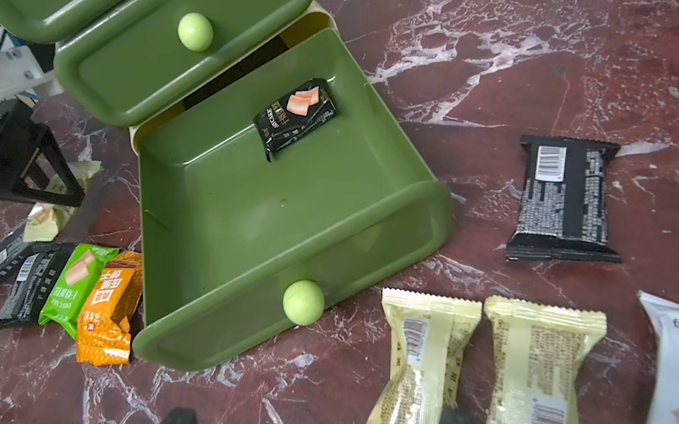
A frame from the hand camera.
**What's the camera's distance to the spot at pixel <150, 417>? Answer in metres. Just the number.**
0.262

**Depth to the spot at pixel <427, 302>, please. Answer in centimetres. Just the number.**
23.0

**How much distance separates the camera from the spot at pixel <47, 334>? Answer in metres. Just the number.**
0.331

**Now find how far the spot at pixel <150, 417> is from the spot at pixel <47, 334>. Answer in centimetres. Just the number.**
14.9

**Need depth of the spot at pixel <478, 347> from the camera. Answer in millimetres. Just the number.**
224

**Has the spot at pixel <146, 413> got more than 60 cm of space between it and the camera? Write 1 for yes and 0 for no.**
0

